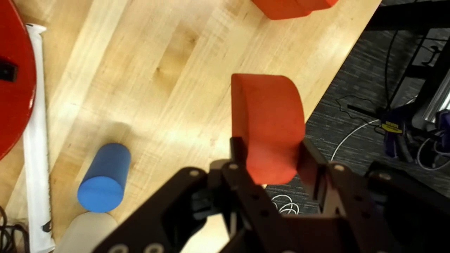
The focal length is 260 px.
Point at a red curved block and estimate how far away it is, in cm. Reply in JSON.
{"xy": [268, 117], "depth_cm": 16.0}
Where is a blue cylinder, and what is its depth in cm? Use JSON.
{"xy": [102, 186], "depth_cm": 23.7}
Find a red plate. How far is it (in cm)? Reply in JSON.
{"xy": [18, 90], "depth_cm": 24.5}
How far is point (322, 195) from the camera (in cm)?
13.0
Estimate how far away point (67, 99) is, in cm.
27.9
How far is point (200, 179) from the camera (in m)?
0.113
